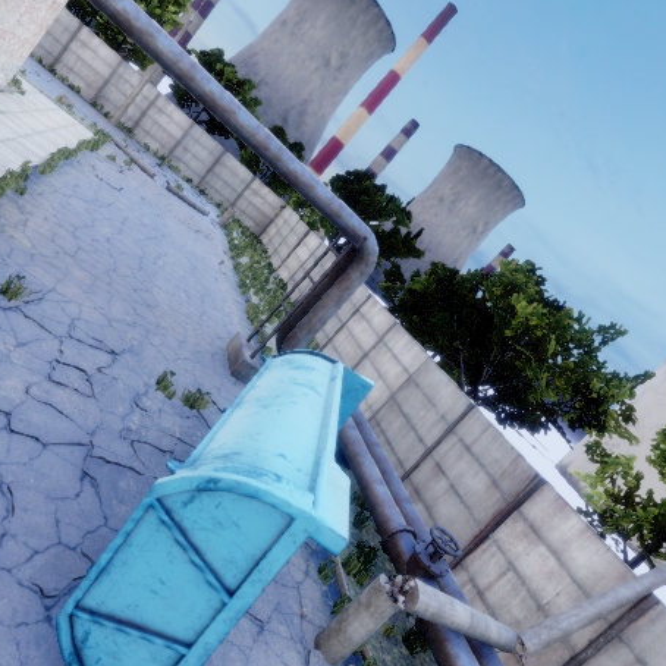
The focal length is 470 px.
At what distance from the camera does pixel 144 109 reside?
32.5 metres

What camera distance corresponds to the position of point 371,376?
17.7 metres

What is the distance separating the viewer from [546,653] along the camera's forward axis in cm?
924

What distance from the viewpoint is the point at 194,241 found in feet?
71.4

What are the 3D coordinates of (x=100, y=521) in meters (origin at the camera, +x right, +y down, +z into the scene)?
(-2.97, 2.39, 6.06)

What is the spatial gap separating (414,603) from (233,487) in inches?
170

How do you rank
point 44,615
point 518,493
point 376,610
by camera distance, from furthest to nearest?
point 518,493, point 376,610, point 44,615

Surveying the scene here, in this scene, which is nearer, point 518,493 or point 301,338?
point 518,493

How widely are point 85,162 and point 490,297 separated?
16751 millimetres

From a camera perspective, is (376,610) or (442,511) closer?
(376,610)

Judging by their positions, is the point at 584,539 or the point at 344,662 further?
the point at 584,539

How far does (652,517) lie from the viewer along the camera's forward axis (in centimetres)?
1412

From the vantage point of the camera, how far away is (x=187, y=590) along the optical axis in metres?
4.22

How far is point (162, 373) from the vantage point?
10.0 m

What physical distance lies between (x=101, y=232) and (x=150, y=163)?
18.1 metres

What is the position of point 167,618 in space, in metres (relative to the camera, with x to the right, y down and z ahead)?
(-1.47, 2.53, 4.28)

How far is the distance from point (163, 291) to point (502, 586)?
1156 cm

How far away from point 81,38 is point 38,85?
8.68 m

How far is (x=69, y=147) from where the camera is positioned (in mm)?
18322

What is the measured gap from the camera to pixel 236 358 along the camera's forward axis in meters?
12.9

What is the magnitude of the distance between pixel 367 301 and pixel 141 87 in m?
22.7

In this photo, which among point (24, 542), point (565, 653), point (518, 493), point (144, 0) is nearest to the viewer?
point (24, 542)

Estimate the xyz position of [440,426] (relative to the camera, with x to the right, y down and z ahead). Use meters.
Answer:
(3.16, 2.69, 13.92)
